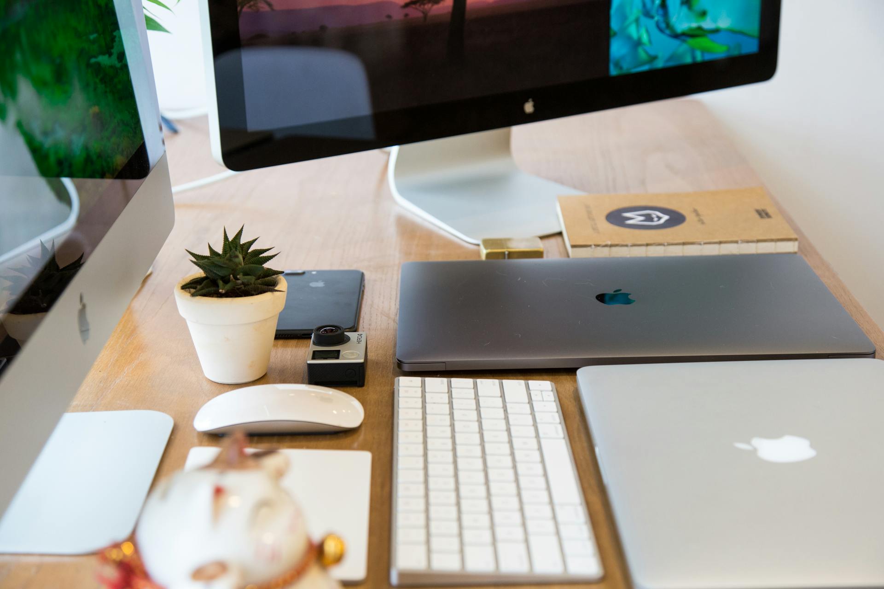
Need depth of the cardboard covered notebook at (674, 224) from the camera. Report lengths in cm. 99.3
How far back from the lens is the black smartphone at (320, 301)? Report lengths in cm. 89.3
What's the grasp width for the white ceramic pot at (232, 332)? Report lengths in cm. 8.8
